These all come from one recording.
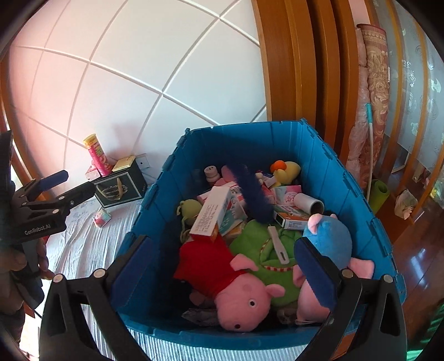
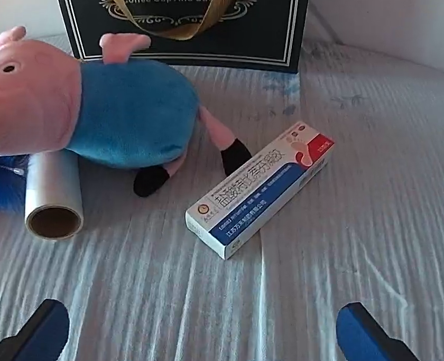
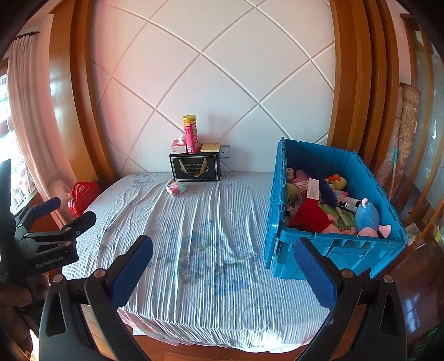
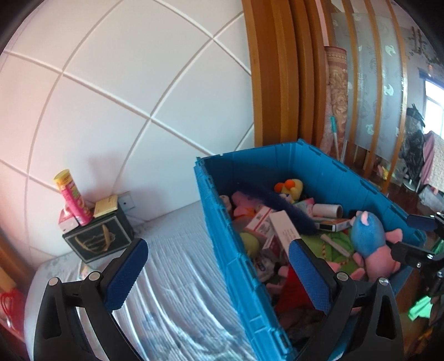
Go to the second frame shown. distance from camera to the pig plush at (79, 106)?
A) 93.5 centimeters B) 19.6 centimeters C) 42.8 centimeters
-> B)
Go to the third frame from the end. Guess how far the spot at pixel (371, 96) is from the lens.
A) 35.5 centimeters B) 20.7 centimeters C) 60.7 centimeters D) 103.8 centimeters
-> A)
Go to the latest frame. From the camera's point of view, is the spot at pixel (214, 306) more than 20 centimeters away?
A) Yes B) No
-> A)
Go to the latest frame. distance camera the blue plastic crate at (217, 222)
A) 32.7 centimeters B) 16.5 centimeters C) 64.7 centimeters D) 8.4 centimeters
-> A)
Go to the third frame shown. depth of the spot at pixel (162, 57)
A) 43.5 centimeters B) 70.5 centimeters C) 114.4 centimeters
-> B)
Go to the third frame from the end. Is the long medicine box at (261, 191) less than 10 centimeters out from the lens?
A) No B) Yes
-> A)
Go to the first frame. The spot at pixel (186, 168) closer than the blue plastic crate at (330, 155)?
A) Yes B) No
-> B)
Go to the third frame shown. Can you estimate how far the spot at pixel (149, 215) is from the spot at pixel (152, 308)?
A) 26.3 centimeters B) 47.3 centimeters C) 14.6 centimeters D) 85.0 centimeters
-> B)
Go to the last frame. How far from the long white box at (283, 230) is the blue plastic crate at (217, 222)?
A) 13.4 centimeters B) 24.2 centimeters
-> A)
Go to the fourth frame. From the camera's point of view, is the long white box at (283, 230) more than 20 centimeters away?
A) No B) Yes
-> B)
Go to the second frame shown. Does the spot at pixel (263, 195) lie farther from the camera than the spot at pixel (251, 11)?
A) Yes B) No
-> B)
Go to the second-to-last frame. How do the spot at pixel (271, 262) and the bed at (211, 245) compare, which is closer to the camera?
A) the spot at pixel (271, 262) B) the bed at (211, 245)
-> A)
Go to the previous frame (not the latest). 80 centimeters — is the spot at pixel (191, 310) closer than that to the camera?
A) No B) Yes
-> B)
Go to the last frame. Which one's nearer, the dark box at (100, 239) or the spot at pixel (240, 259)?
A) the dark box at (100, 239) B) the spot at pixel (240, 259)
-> B)
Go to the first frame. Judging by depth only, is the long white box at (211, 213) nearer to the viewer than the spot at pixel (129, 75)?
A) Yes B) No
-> A)
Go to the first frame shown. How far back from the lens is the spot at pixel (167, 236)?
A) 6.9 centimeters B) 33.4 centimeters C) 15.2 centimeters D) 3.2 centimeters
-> B)
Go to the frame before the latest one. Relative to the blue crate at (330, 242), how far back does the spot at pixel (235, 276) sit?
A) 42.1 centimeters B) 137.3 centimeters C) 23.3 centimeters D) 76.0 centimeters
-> C)
